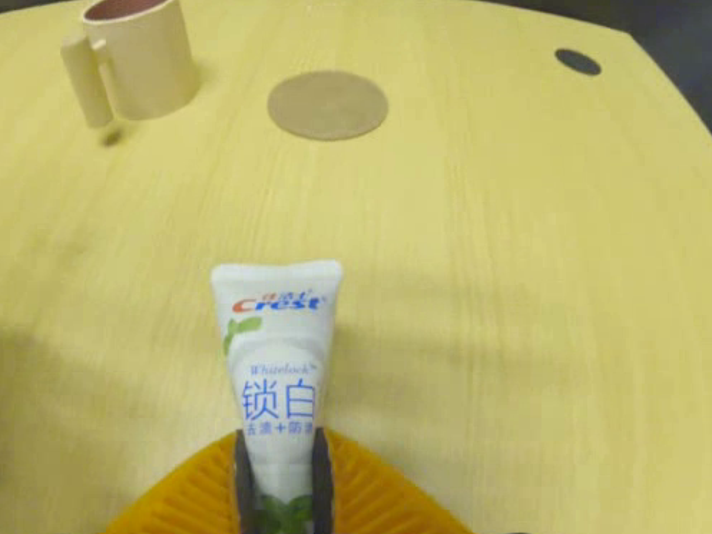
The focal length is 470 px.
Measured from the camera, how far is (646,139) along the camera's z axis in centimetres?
34.3

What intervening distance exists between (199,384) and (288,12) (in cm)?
44.7

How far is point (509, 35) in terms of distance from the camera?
42.9cm

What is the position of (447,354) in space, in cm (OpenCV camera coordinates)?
(4.7, 5.0, 22.6)

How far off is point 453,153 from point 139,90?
0.24 m

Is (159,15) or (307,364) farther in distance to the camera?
(159,15)

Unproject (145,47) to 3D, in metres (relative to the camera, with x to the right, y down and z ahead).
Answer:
(-0.145, -0.176, 0.266)

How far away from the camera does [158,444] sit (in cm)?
18.9

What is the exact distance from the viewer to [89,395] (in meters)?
0.20

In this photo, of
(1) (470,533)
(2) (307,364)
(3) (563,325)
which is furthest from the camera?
(3) (563,325)

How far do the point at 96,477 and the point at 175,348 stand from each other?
0.287 ft

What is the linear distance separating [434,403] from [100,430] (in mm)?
163

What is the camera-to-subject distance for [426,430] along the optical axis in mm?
204

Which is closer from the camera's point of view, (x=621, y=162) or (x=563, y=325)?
(x=563, y=325)

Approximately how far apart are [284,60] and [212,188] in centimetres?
18.0

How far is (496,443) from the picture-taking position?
0.660 ft

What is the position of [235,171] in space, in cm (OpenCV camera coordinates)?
(-7.8, -7.1, 28.9)

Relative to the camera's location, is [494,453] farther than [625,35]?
No

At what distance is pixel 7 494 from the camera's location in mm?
158

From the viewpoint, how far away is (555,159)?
0.31 meters

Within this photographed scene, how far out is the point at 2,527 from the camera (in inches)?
5.73

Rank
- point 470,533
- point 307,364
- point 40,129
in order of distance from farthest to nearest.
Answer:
point 40,129 > point 307,364 > point 470,533

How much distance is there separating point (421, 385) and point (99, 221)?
22.2 cm
